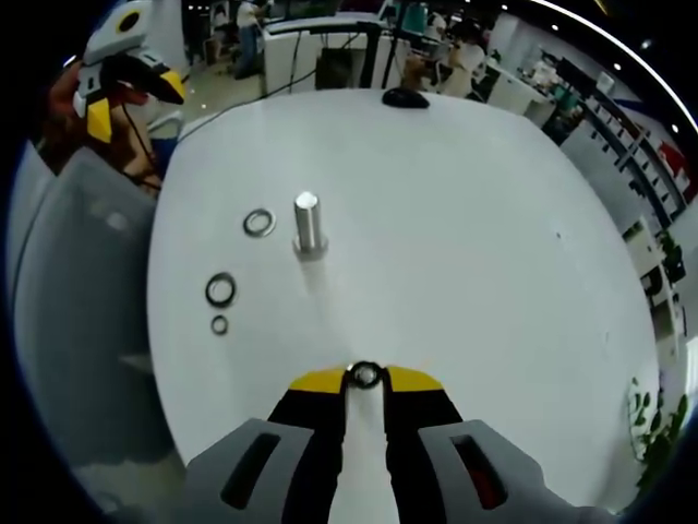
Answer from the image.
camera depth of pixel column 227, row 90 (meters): 2.001
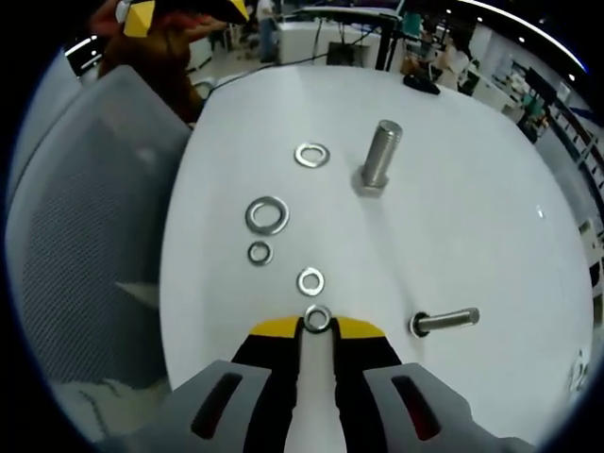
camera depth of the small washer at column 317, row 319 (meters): 0.123
